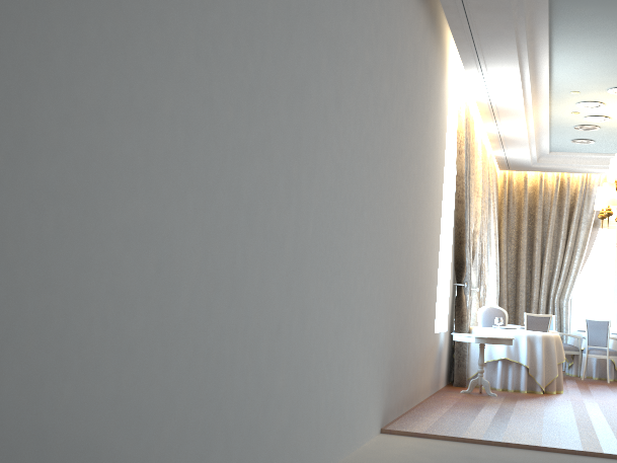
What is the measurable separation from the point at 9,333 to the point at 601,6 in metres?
8.21

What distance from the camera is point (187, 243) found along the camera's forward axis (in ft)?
11.6

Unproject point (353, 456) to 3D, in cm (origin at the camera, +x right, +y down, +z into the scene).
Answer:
(33, 164, 664)

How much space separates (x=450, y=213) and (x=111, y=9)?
10244 millimetres

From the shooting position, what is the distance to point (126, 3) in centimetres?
293

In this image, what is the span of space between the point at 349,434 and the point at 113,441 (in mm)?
3812

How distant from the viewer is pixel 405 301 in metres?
8.91

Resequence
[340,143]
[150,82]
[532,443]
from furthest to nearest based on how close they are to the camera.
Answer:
[532,443]
[340,143]
[150,82]

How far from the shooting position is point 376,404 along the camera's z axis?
7.66m

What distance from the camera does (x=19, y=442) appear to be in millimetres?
2510

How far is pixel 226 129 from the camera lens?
3879 millimetres

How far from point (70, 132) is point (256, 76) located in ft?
5.55

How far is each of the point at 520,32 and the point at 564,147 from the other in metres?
7.92

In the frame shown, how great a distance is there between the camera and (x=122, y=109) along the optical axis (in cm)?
295

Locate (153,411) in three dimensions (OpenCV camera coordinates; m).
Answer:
(-0.57, 0.66, 3.34)

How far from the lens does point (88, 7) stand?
8.87 ft

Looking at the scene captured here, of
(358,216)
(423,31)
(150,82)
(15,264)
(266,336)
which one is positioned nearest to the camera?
(15,264)

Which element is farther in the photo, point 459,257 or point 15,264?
point 459,257

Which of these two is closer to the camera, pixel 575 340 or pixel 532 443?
pixel 532 443

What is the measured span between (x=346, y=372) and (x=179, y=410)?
3.02 m

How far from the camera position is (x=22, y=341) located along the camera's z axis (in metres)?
2.49

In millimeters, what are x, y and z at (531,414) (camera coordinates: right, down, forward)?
(2437, 2000, 9868)

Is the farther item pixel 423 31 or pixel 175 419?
pixel 423 31
